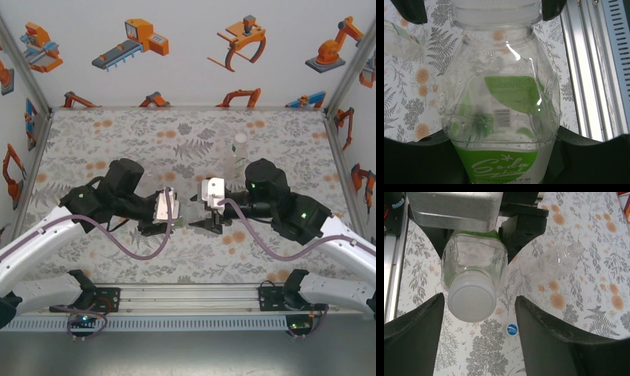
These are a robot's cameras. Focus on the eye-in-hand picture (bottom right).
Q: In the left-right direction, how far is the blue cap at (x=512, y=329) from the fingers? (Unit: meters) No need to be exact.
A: 0.07 m right, more or less.
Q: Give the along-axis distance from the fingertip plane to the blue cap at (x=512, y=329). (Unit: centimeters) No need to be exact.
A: Estimated 10 cm.
